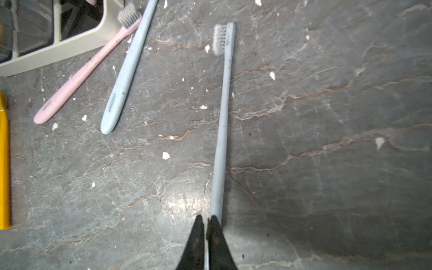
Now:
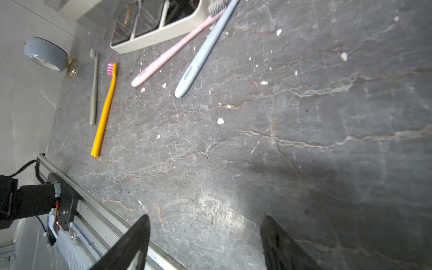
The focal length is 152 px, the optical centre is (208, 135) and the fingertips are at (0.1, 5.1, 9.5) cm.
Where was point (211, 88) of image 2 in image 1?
[147, 118]
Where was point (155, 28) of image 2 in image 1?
[49, 43]
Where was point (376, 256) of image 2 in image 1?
[325, 258]
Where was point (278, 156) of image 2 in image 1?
[233, 185]
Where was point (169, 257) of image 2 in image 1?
out of view
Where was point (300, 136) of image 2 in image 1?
[249, 162]
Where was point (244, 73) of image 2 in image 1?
[180, 97]
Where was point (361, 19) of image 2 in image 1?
[280, 36]
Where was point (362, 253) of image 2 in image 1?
[315, 259]
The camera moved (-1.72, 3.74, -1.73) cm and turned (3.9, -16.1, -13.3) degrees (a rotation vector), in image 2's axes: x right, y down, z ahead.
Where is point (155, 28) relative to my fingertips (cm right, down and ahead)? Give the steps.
Match in image 1: (49, 43)
Lens distortion: small, but non-square pixels can throw off triangulation
Depth by eye ≈ 23.1 cm
Right of the camera ≈ -8.0 cm
Down from the camera ≈ -15.1 cm
From the fingertips = (right, down, depth) - fingertips = (-8.0, -15.1, 23.1) - (0.1, 5.1, 9.5) = (-8.1, -20.2, 13.6) cm
Between the fingers? no
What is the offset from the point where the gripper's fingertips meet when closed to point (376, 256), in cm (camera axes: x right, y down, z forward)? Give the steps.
Match in image 1: (325, 258)
Lens distortion: small
Corrected for the turn = (325, 258) rotated by (-3.9, 16.1, 13.3) degrees = (377, 359)
Shift in y = 359 - 256 = 103 px
Pixels from centre = 359 - 135 = 224 px
Depth = (focal length * move down - pixels from centre * move ahead) / shift = (152 * 3.74 - 224 * (-1.73)) / 103 = (568.48 - (-387.52)) / 103 = 956 / 103 = 9.3 cm
Right of the camera ≈ 10.3 cm
Down from the camera ≈ 6.9 cm
From the fingertips = (right, down, depth) - fingertips = (10.3, 6.9, 9.3) - (0.1, 5.1, 9.5) = (10.2, 1.8, -0.2) cm
Between the fingers? no
